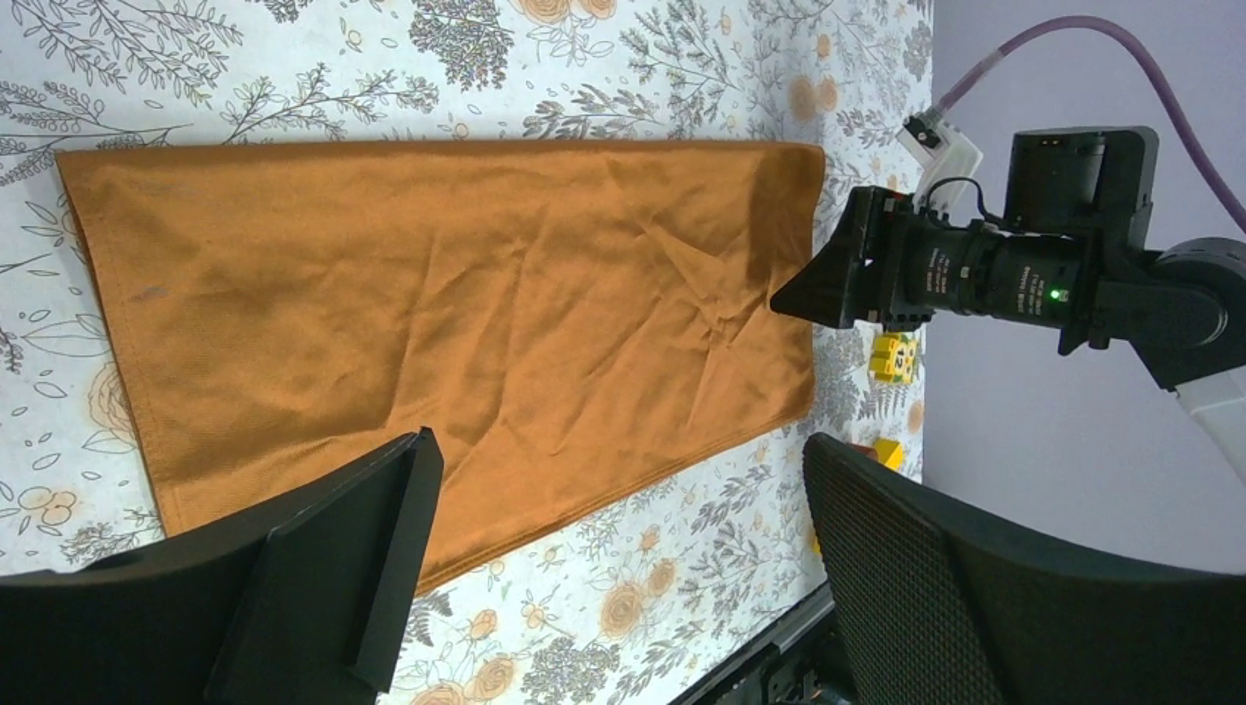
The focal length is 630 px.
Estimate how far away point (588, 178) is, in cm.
38.8
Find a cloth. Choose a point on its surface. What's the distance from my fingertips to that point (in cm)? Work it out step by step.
Where the fingertips would meet: at (616, 439), depth ≈ 14.9 cm
Cloth: at (542, 322), depth ≈ 38.2 cm
Ahead = object depth − fingertip depth = 38.2 − 14.9 = 23.3 cm
Right of the fingertips ≈ -4.8 cm
Down from the fingertips ≈ -4.1 cm
Straight-line distance = √(ahead² + right² + down²) = √(23.3² + (-4.8)² + (-4.1)²) = 24.1 cm
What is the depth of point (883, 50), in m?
0.607
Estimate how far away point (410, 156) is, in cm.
31.5
